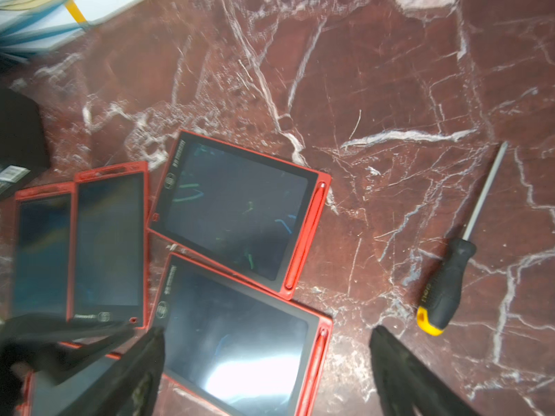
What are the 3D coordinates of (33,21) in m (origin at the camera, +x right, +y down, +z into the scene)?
(-0.429, -0.306, 0.382)

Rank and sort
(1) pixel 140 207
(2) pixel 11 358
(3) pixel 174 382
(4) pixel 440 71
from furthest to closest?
(1) pixel 140 207, (3) pixel 174 382, (4) pixel 440 71, (2) pixel 11 358

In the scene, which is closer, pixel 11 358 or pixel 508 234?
pixel 11 358

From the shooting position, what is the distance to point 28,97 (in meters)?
0.40

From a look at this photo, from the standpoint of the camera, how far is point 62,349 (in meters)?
0.19

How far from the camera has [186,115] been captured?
0.33m

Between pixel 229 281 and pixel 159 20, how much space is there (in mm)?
396

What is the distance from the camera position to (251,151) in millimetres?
300

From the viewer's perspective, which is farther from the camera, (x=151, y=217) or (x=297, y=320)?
(x=151, y=217)

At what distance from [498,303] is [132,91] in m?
0.53

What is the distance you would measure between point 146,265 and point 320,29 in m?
0.38

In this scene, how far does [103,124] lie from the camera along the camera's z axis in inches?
14.58

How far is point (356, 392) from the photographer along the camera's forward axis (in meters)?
0.25

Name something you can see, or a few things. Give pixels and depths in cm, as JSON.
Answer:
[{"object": "screwdriver", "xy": [450, 284], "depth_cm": 22.2}]

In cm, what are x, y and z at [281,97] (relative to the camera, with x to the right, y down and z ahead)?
(0.4, -13.4, 30.2)

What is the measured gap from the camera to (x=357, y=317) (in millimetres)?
258

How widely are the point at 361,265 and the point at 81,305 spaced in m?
0.41

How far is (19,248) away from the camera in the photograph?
38.8cm
